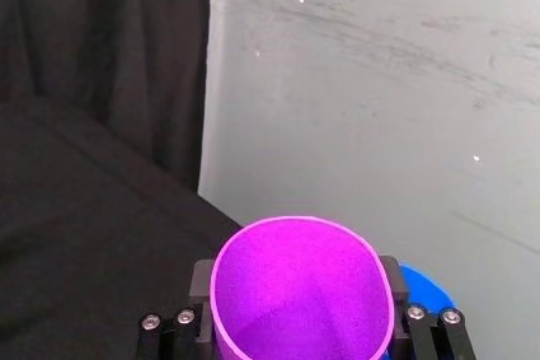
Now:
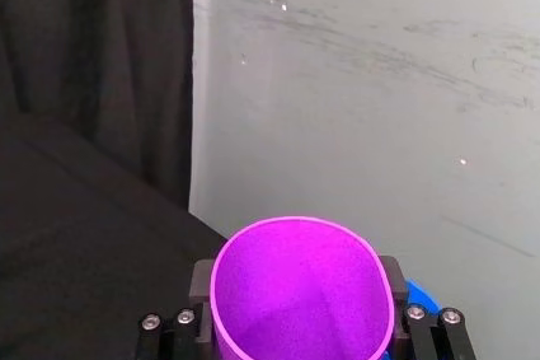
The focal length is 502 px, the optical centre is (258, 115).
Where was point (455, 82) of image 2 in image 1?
[472, 78]
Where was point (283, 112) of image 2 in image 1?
[296, 104]
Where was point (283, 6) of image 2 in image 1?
out of view
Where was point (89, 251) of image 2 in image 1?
[105, 232]
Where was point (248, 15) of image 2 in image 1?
[264, 7]
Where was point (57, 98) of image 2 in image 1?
[72, 83]
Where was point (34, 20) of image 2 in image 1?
[53, 4]
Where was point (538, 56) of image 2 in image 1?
out of view
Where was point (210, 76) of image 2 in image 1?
[223, 67]
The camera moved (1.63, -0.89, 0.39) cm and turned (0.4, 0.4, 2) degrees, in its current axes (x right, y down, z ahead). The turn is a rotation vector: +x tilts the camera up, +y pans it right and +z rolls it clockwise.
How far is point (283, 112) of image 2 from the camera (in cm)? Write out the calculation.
In image 1: (296, 104)
Lens distortion: small
With the camera's turn undone = (296, 104) rotated by (-0.4, -0.4, -2) degrees = (292, 106)
Parallax in x = 292 - 283 = 9 px, too small to triangulate
Depth ≈ 84.8 cm
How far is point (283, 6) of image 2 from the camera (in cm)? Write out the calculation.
In image 1: out of view, so can't triangulate
Depth ≈ 78.4 cm
